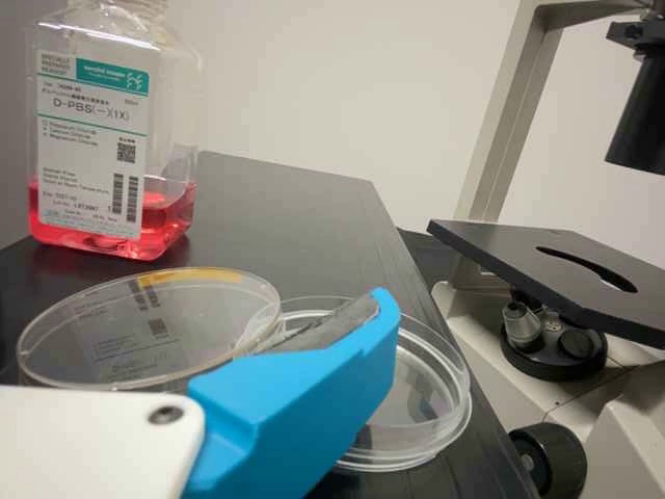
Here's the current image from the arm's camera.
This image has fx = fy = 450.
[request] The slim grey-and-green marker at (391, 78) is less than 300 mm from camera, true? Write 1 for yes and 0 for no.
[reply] I can't see the slim grey-and-green marker here.
[request] Which is closer to where the photo was taken from, the dish at (416, 390) or the spot at pixel (267, 110)? Tell me briefly.
[reply] The dish at (416, 390), it seems.
[request] Tell me the distance from the viewpoint to the spot at pixel (117, 211). (in mm) Answer in a sentence.
[reply] That's 254 mm.
[request] Say whether the spot at pixel (567, 387) is located less than 800 mm from the camera that shot this. Write 1 for yes and 0 for no.
[reply] 1
